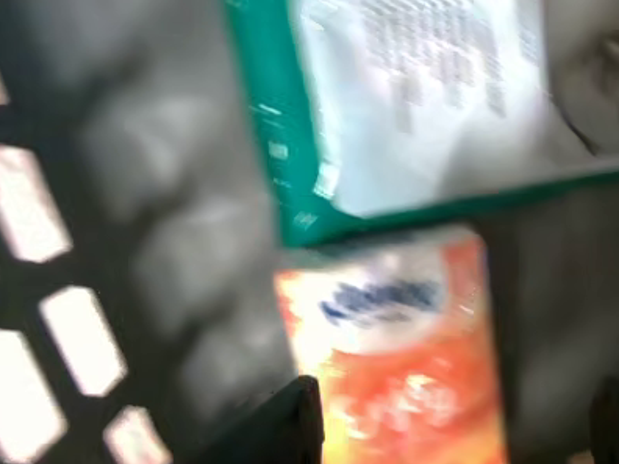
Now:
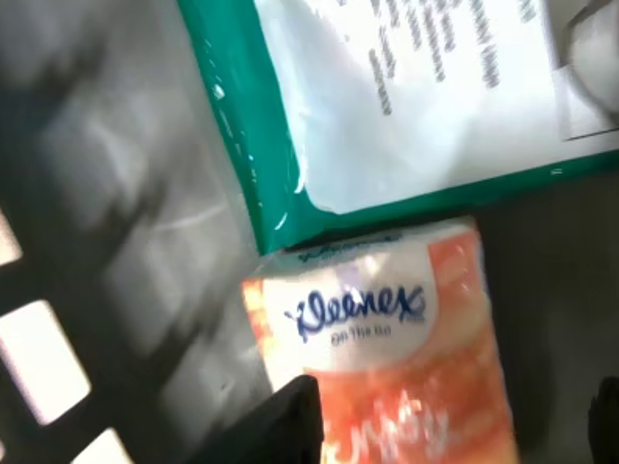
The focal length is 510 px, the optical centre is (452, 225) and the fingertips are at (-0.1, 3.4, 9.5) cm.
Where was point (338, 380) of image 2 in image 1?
[361, 360]
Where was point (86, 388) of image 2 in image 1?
[120, 368]
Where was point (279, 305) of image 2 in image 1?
[311, 294]
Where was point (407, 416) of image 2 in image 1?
[417, 391]
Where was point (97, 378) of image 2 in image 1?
[131, 361]
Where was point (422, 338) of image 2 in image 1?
[434, 325]
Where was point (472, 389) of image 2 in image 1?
[472, 369]
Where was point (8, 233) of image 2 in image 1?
[60, 222]
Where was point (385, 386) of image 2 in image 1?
[401, 366]
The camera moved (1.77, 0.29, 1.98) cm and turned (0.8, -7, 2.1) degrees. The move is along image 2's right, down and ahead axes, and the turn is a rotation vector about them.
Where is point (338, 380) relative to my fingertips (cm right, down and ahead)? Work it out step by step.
In image 1: (361, 360)
Lens distortion: small
Without the rotation = (361, 360) rotated by (-0.8, 7, -2.1) degrees = (429, 368)
Shift in x = 429 - 338 = 91 px
Pixels from centre = 429 - 452 = -23 px
Depth = (focal length * move right - pixels from centre * move ahead) / shift = (510 * 1.77 - (-23) * 1.98) / 91 = (902.7 - (-45.54)) / 91 = 948.24 / 91 = 10.4 cm
Right of the camera = (x - centre x) * depth / focal length = (338 - 452) * 10.4 / 510 = -2.3 cm
Down from the camera = (y - centre y) * depth / focal length = (380 - 225) * 10.4 / 510 = 3.2 cm
Offset = (right, down, depth) - fingertips = (-2.3, 3.2, 10.4) - (-0.1, 3.4, 9.5) = (-2.2, -0.2, 0.9) cm
Between the fingers? maybe
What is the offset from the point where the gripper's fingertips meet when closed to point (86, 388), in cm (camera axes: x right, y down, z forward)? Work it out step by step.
In image 1: (120, 368)
Lens distortion: small
Without the rotation = (120, 368) rotated by (-0.8, 7, -2.1) degrees = (207, 376)
Shift in x = 207 - 86 = 121 px
Pixels from centre = 207 - 452 = -245 px
Depth = (focal length * move right - pixels from centre * move ahead) / shift = (510 * 1.77 - (-245) * 1.98) / 121 = (902.7 - (-485.1)) / 121 = 1387.8 / 121 = 11.5 cm
Right of the camera = (x - centre x) * depth / focal length = (86 - 452) * 11.5 / 510 = -8.3 cm
Down from the camera = (y - centre y) * depth / focal length = (388 - 225) * 11.5 / 510 = 3.7 cm
Offset = (right, down, depth) - fingertips = (-8.3, 3.7, 11.5) - (-0.1, 3.4, 9.5) = (-8.2, 0.3, 2.0) cm
Between the fingers? no
